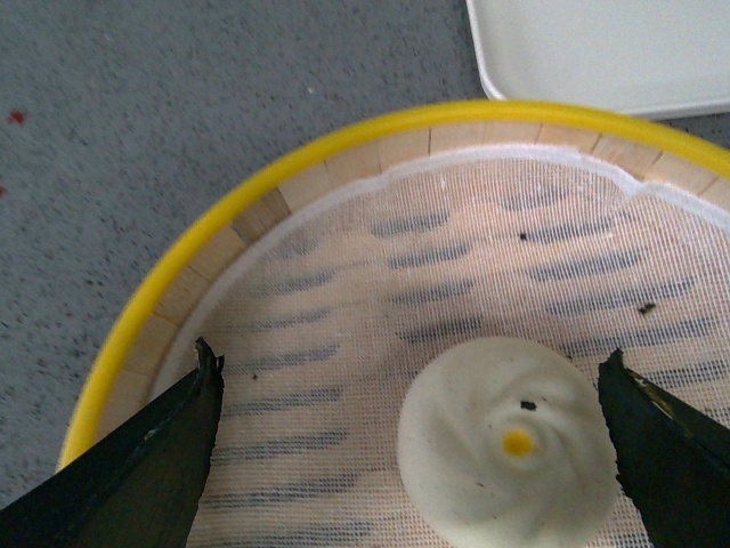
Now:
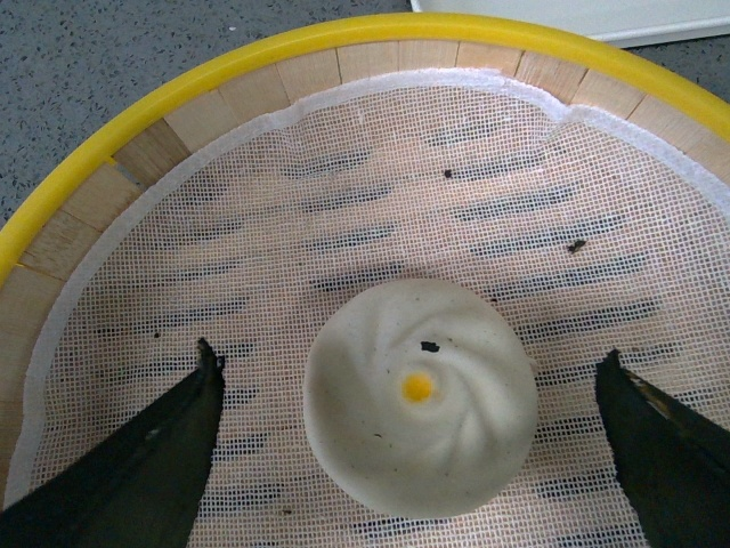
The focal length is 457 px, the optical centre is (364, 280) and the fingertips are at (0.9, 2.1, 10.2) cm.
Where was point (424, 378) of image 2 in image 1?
[524, 434]
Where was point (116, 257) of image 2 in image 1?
[222, 305]
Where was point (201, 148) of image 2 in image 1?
[301, 210]
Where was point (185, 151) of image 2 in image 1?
[287, 211]
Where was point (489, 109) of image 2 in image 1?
[564, 180]
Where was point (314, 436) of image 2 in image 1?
[413, 481]
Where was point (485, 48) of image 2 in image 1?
[565, 130]
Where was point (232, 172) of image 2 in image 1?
[324, 230]
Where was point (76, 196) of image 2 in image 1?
[200, 253]
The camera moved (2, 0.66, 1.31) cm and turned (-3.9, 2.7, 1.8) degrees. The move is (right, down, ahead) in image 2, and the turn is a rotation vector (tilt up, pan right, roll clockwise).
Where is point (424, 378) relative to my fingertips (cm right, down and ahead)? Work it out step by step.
In image 1: (524, 434)
Lens distortion: small
With the camera's turn undone = (524, 434) rotated by (3.9, -2.7, -1.8) degrees = (501, 393)
Parallax in x = 501 - 424 = 77 px
Pixels from centre = 501 - 364 = 137 px
Depth = (focal length * move right - pixels from centre * move ahead) / parallax = (457 * 2 - 137 * 1.31) / 77 = (914 - 179.47) / 77 = 734.53 / 77 = 9.5 cm
Right of the camera = (x - centre x) * depth / focal length = (424 - 364) * 9.5 / 457 = 1.2 cm
Down from the camera = (y - centre y) * depth / focal length = (378 - 280) * 9.5 / 457 = 2.0 cm
Offset = (right, down, depth) - fingertips = (1.2, 2.0, 9.5) - (0.9, 2.1, 10.2) = (0.3, -0.1, -0.7) cm
Between the fingers? yes
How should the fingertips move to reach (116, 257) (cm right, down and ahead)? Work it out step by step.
In image 1: (222, 305)
Lens distortion: small
With the camera's turn undone = (222, 305) rotated by (3.9, -2.7, -1.8) degrees = (199, 279)
Parallax in x = 199 - 116 = 83 px
Pixels from centre = 199 - 364 = -165 px
Depth = (focal length * move right - pixels from centre * move ahead) / parallax = (457 * 2 - (-165) * 1.31) / 83 = (914 - (-216.15)) / 83 = 1130.15 / 83 = 13.6 cm
Right of the camera = (x - centre x) * depth / focal length = (116 - 364) * 13.6 / 457 = -7.4 cm
Down from the camera = (y - centre y) * depth / focal length = (257 - 280) * 13.6 / 457 = -0.7 cm
Offset = (right, down, depth) - fingertips = (-7.4, -0.7, 13.6) - (0.9, 2.1, 10.2) = (-8.3, -2.8, 3.4) cm
Between the fingers? no
